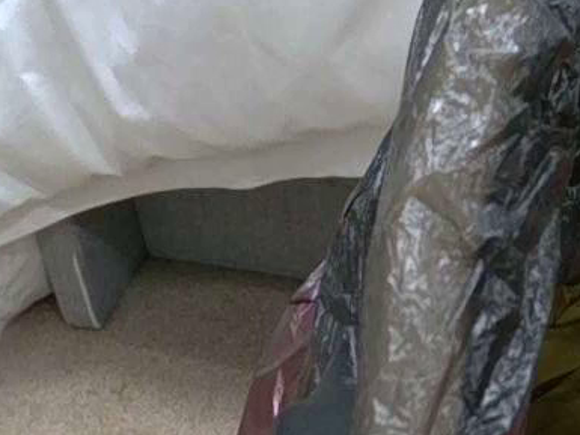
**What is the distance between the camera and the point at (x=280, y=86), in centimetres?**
approx. 54.6 cm

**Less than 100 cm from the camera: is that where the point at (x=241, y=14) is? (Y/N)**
Y

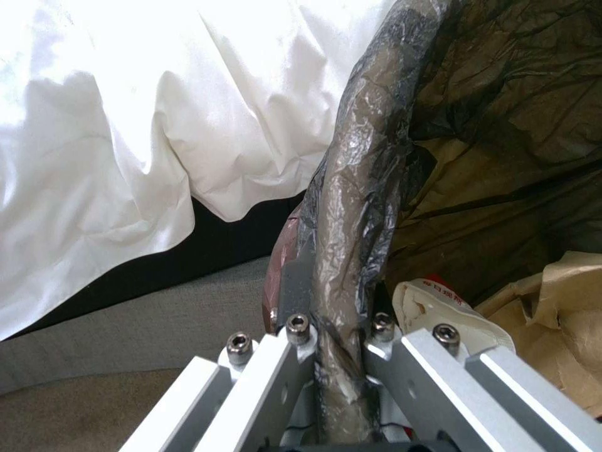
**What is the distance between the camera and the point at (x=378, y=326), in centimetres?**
approx. 10.2 cm

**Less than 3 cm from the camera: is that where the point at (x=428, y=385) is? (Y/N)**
N

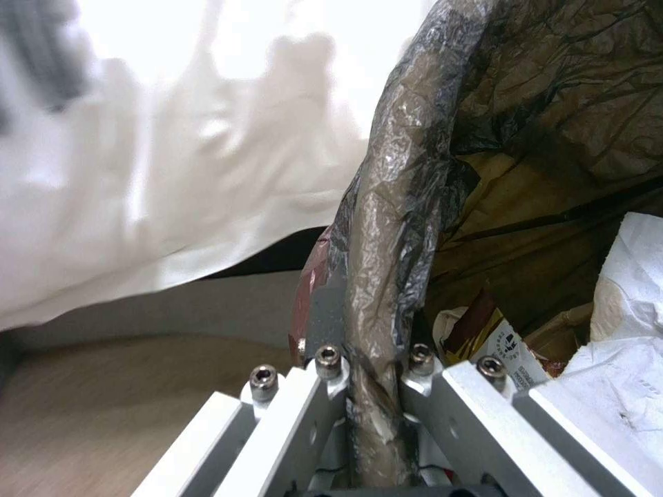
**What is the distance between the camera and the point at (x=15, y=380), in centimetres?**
approx. 54.6 cm

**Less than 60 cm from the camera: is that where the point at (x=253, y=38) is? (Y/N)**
Y

